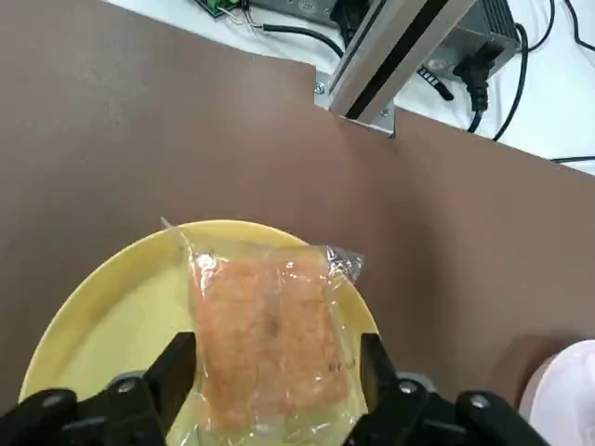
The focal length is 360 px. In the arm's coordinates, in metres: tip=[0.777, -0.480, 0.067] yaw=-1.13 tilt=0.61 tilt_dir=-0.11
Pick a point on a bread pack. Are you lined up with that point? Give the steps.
Bread pack: at (270, 317)
Where the gripper would land if it went straight down: (271, 347)
Error right in the picture ≈ -0.002 m
Error up in the picture ≈ 0.013 m
Picture right, in the arm's axes = (cos(yaw), sin(yaw)) = (cos(-1.13), sin(-1.13)) = (0.427, -0.904)
Picture up, in the arm's axes = (-sin(yaw), cos(yaw)) = (0.904, 0.427)
Move = error right × picture right + error up × picture up = -0.002 × (0.427, -0.904) + 0.013 × (0.904, 0.427) = (0.011, 0.007) m
Target = tip + move = (0.777, -0.480) + (0.011, 0.007) = (0.788, -0.473) m
Distance to move = √(0.011² + 0.007²) = 0.013 m
Lined up (within 0.02 m)? 0.013 < 0.02, so yes
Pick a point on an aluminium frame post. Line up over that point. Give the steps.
Aluminium frame post: at (390, 55)
Where the gripper would land if it went straight down: (271, 347)
Error right in the picture ≈ 0.065 m
Error up in the picture ≈ 0.178 m
Picture right, in the arm's axes = (cos(yaw), sin(yaw)) = (cos(-1.13), sin(-1.13)) = (0.427, -0.904)
Picture up, in the arm's axes = (-sin(yaw), cos(yaw)) = (0.904, 0.427)
Move = error right × picture right + error up × picture up = 0.065 × (0.427, -0.904) + 0.178 × (0.904, 0.427) = (0.189, 0.017) m
Target = tip + move = (0.777, -0.480) + (0.189, 0.017) = (0.966, -0.463) m
Distance to move = √(0.189² + 0.017²) = 0.190 m
Already lined up (within 0.02 m)? 0.190 ≥ 0.02, so no
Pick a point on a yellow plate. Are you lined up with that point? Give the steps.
Yellow plate: at (102, 317)
Where the gripper would land if it went straight down: (271, 347)
Error right in the picture ≈ -0.080 m
Error up in the picture ≈ 0.015 m
Picture right, in the arm's axes = (cos(yaw), sin(yaw)) = (cos(-1.13), sin(-1.13)) = (0.427, -0.904)
Picture up, in the arm's axes = (-sin(yaw), cos(yaw)) = (0.904, 0.427)
Move = error right × picture right + error up × picture up = -0.080 × (0.427, -0.904) + 0.015 × (0.904, 0.427) = (-0.021, 0.079) m
Target = tip + move = (0.777, -0.480) + (-0.021, 0.079) = (0.756, -0.401) m
Distance to move = √((-0.021)² + 0.079²) = 0.082 m
Lined up (within 0.02 m)? 0.082 ≥ 0.02, so no
